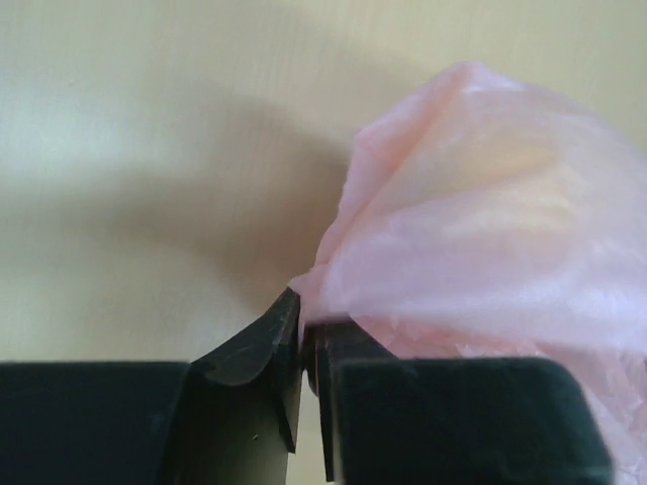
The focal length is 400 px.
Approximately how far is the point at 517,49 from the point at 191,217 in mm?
288

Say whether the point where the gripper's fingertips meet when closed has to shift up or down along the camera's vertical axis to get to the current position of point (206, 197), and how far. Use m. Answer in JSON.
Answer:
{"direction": "up", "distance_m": 0.044}

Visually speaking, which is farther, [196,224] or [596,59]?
[596,59]

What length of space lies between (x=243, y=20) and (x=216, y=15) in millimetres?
14

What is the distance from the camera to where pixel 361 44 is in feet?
0.823

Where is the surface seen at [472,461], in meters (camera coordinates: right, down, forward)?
(0.011, 0.016, 0.029)

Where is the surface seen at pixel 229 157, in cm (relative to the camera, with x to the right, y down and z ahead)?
(-5.4, -5.1, 22.1)

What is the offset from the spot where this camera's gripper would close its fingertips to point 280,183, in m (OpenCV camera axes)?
(-0.022, -0.055, 0.088)

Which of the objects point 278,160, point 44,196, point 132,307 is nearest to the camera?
point 44,196

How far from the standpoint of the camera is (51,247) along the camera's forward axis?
18.8cm

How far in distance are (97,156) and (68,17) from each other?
62 mm

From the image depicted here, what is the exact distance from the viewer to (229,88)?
0.710 feet

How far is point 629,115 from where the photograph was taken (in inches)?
15.95

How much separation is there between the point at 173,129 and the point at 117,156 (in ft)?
0.100

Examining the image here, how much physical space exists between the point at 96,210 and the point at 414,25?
232 millimetres

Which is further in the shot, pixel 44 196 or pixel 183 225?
pixel 183 225

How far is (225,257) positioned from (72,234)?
7.7 centimetres

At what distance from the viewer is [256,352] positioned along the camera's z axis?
0.083 m

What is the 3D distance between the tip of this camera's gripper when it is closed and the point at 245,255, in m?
0.095

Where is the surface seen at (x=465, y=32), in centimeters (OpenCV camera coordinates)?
(10.3, -15.9, 29.0)

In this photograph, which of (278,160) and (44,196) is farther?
(278,160)

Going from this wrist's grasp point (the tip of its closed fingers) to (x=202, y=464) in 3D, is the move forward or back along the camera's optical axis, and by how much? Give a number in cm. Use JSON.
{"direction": "back", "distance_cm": 11.4}

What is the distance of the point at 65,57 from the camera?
0.592ft

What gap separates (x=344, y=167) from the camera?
0.257 metres

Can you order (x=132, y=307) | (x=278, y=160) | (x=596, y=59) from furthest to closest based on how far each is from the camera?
(x=596, y=59), (x=278, y=160), (x=132, y=307)

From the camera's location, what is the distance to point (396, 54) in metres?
0.264

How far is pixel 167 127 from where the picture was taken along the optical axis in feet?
0.672
